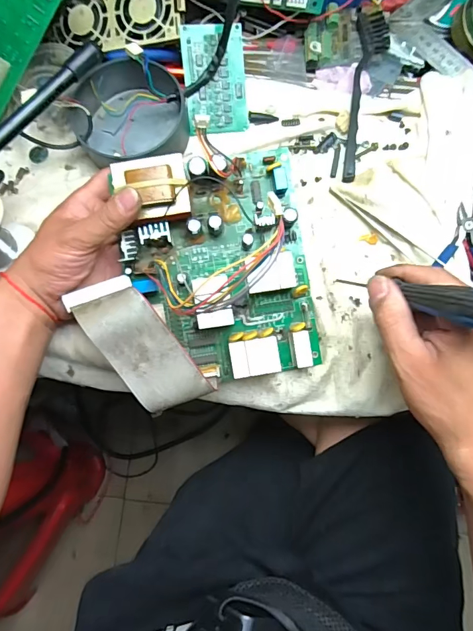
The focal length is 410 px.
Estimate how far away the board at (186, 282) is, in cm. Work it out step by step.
Opposite edges: (66, 310), (301, 241)
True size across the line of sight ≈ 20.4 cm
Apparent size = sqrt((301 - 66)^2 + (310 - 241)^2) = 245 px
Depth = focal length * true size / apparent size = 410 * 20.4 / 245 = 34.1 cm
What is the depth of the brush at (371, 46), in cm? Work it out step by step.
Opposite edges: (367, 10), (352, 182)
True size across the line of sight ≈ 17.1 cm
Apparent size = sqrt((367 - 352)^2 + (182 - 10)^2) = 173 px
Depth = focal length * true size / apparent size = 410 * 17.1 / 173 = 40.5 cm
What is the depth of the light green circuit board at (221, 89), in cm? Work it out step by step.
Opposite edges: (210, 24), (218, 133)
True size across the line of sight ≈ 10.8 cm
Apparent size = sqrt((218 - 210)^2 + (133 - 24)^2) = 109 px
Depth = focal length * true size / apparent size = 410 * 10.8 / 109 = 40.6 cm
